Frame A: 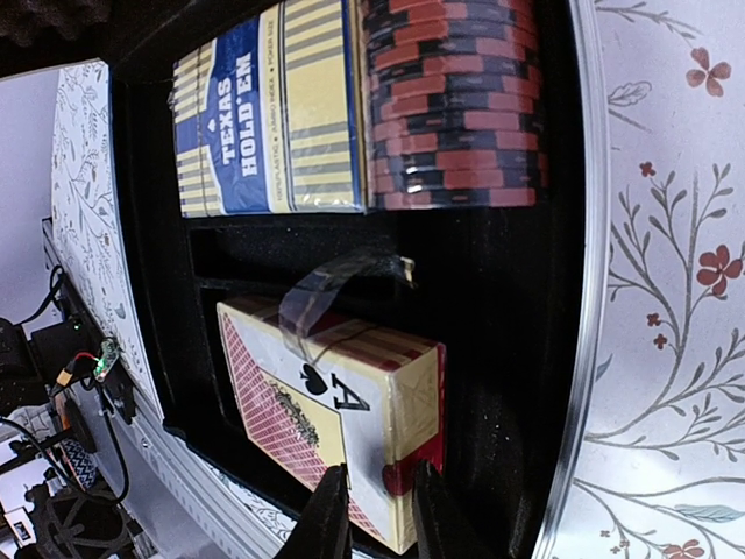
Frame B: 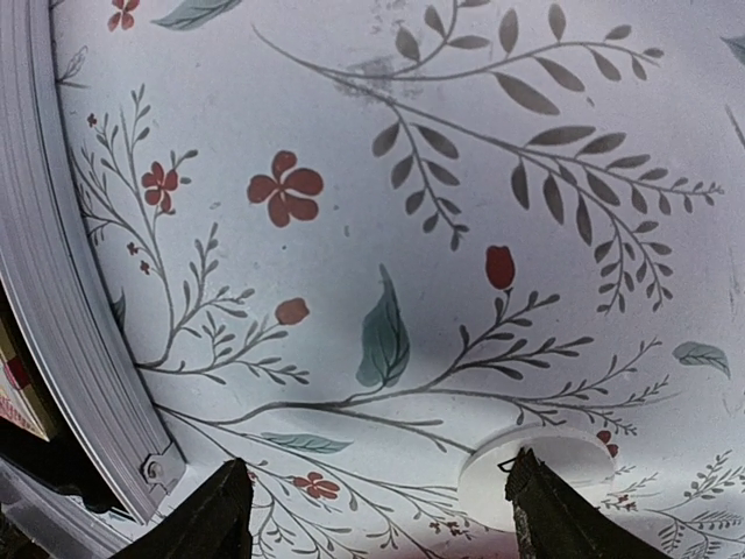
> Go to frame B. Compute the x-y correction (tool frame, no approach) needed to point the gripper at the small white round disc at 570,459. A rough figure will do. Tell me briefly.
5 centimetres to the right and 0 centimetres up.
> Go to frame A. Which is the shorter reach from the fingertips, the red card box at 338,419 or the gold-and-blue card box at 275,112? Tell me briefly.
The closer one is the red card box.
